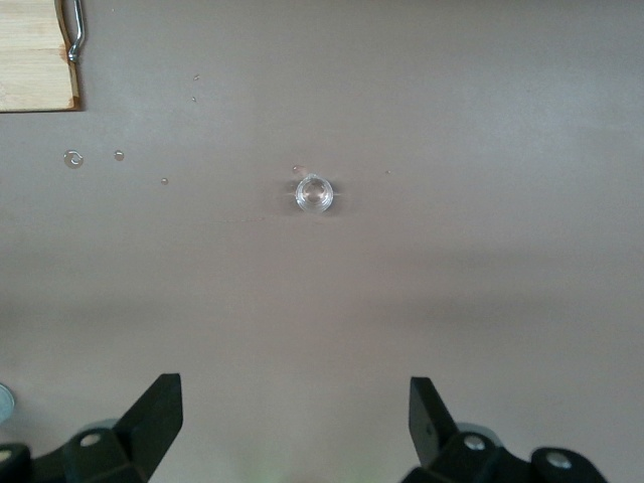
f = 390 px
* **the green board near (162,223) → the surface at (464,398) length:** Not in the image.
